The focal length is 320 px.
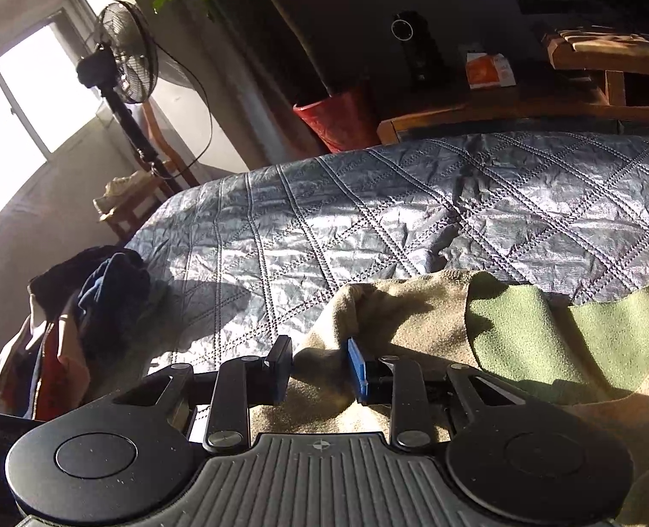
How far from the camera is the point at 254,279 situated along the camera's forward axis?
0.893 ft

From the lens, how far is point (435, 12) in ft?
2.03

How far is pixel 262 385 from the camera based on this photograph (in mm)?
96

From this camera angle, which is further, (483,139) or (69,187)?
(69,187)

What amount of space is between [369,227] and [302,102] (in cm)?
83.0

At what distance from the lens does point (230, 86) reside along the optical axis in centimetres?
93.6

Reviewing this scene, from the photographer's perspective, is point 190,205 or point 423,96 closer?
point 190,205

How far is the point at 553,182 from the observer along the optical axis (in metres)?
0.18

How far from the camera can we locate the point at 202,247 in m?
0.37

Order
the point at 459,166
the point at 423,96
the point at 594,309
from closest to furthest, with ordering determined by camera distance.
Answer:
the point at 594,309
the point at 459,166
the point at 423,96

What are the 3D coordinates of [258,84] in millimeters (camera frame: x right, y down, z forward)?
(-210, -572, 895)

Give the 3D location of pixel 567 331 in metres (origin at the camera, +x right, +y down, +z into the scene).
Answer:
(0.118, 0.032, 0.120)

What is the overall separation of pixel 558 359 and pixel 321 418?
4.40 inches

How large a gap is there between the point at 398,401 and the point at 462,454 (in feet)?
0.08

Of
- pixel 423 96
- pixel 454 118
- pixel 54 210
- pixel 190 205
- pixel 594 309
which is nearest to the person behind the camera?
pixel 594 309

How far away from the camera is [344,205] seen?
27.3 centimetres

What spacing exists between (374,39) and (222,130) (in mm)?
590

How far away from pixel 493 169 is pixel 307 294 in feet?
0.57

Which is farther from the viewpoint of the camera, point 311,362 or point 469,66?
point 469,66

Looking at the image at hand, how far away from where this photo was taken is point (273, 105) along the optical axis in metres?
0.94

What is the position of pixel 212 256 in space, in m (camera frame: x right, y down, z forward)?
(-0.126, -0.009, 0.346)

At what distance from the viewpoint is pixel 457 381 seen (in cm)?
7.9

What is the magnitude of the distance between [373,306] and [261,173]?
0.34 metres
